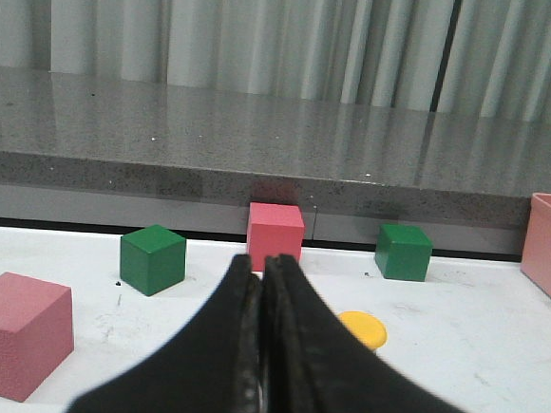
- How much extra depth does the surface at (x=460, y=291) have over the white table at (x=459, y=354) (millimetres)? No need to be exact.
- The surface at (x=460, y=291) is 105 mm farther back.
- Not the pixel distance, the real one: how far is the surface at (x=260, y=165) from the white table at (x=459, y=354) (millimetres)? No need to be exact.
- Straight line: 304 mm.
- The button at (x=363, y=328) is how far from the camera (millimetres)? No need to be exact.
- Maybe 324 mm.
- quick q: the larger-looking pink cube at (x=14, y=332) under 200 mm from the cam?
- no
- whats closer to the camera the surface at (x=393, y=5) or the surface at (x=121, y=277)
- Looks like the surface at (x=121, y=277).
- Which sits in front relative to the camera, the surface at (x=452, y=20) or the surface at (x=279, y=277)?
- That would be the surface at (x=279, y=277).
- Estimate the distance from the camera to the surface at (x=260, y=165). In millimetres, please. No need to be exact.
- Depth: 589 mm.
